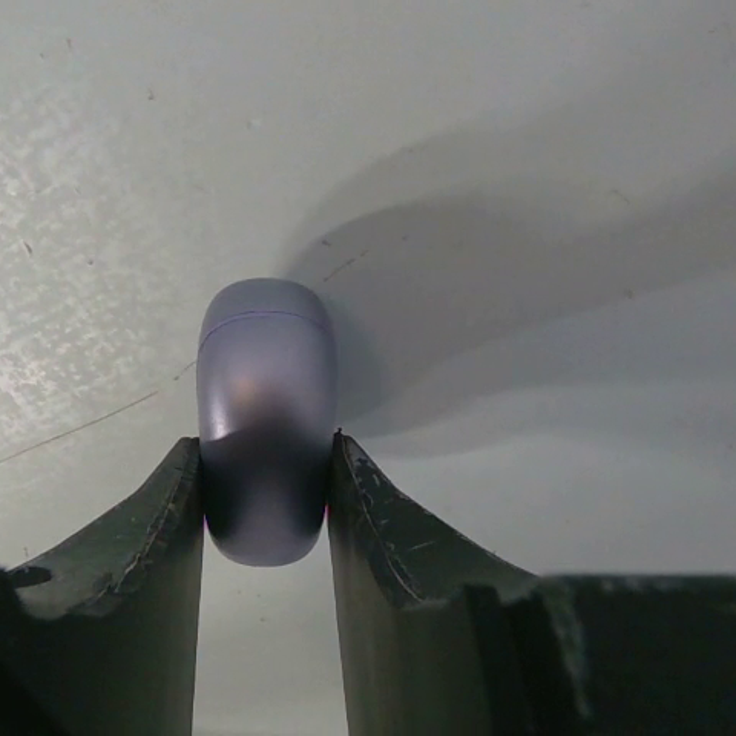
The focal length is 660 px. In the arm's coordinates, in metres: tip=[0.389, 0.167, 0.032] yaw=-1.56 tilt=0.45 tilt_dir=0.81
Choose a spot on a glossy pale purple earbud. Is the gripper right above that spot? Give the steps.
Glossy pale purple earbud: pixel (269, 356)
Spot straight below the gripper: (270, 446)
Offset right in the picture: about 0.004 m
Offset up in the picture: about 0.032 m
Picture right, in the arm's axes = (cos(yaw), sin(yaw)) = (cos(-1.56), sin(-1.56)) = (0.011, -1.000)
Picture up, in the arm's axes = (-sin(yaw), cos(yaw)) = (1.000, 0.011)
Move = offset right * picture right + offset up * picture up = 0.004 * (0.011, -1.000) + 0.032 * (1.000, 0.011) = (0.032, -0.004) m
Target = tip + move = (0.389, 0.167) + (0.032, -0.004) = (0.421, 0.163) m
Distance to move = sqrt(0.032^2 + (-0.004)^2) = 0.032 m
Lined up (within 0.02 m)? 0.032 >= 0.02, so no
